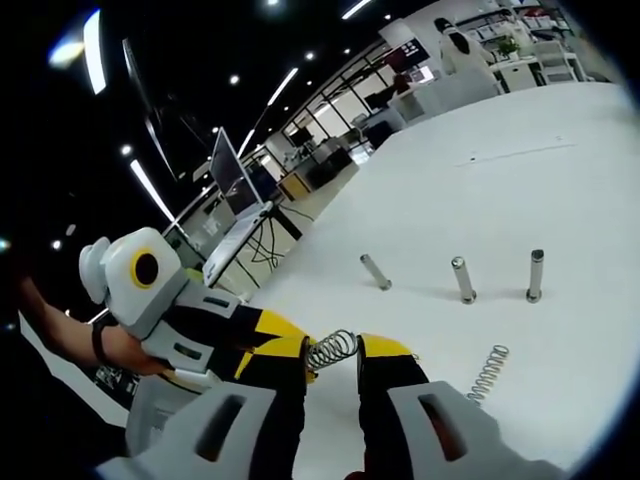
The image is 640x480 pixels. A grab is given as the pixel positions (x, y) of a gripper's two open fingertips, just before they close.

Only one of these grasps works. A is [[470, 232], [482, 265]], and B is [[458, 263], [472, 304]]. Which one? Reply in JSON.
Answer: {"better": "B", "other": "misses"}

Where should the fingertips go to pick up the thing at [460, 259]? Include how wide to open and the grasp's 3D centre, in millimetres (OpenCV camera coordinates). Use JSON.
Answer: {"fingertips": [[441, 292], [485, 270]], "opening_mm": 48, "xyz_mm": [125, 34, 167]}

